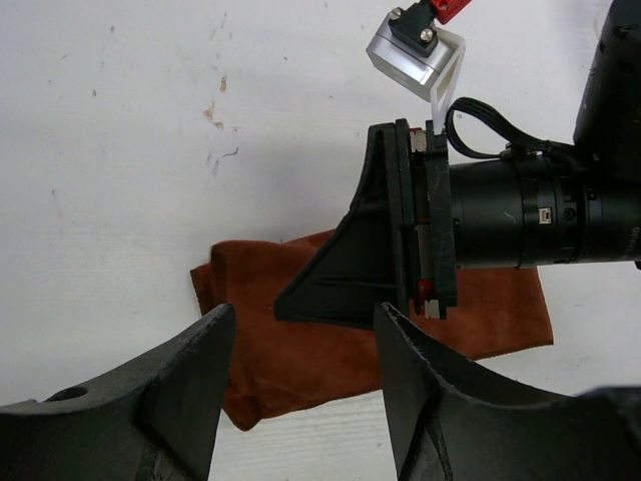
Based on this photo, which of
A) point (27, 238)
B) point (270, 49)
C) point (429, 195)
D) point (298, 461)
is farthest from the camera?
point (270, 49)

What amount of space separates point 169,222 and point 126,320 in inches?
3.31

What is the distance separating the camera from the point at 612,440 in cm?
3.4

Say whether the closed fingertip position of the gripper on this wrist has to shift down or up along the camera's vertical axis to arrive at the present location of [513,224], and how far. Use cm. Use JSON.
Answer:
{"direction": "up", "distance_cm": 3.3}

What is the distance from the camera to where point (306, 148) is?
0.373 meters

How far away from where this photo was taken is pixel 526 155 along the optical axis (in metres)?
0.191

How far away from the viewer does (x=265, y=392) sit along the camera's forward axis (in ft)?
1.003

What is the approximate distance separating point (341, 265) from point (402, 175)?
0.057 meters

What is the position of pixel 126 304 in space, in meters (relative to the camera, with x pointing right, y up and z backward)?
(-0.158, -0.048, -0.306)

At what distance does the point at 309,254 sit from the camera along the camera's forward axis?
34.2 centimetres

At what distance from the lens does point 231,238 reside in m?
0.338

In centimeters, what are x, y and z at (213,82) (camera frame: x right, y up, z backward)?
(-10.4, 14.8, -35.6)

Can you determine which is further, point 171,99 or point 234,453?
point 171,99

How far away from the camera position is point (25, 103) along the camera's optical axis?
1.007ft

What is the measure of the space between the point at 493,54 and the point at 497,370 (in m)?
0.365

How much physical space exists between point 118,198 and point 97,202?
16 millimetres

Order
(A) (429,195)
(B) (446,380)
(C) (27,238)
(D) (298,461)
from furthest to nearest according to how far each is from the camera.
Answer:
(D) (298,461), (C) (27,238), (A) (429,195), (B) (446,380)

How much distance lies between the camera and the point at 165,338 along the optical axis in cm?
31.0

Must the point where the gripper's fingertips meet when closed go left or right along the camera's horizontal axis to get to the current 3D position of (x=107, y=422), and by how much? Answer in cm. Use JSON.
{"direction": "left", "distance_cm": 2.5}

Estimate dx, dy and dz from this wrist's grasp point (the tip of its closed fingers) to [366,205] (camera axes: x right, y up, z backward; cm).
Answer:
(2.7, 4.3, -4.5)

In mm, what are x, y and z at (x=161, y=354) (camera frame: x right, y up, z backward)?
(-40, -27, -94)

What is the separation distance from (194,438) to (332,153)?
12.46 inches

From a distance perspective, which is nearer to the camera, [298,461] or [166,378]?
[166,378]

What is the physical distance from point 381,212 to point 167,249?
20.5cm

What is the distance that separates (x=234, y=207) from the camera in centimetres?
34.3

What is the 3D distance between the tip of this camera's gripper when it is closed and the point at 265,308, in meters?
0.188

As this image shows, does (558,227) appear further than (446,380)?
Yes
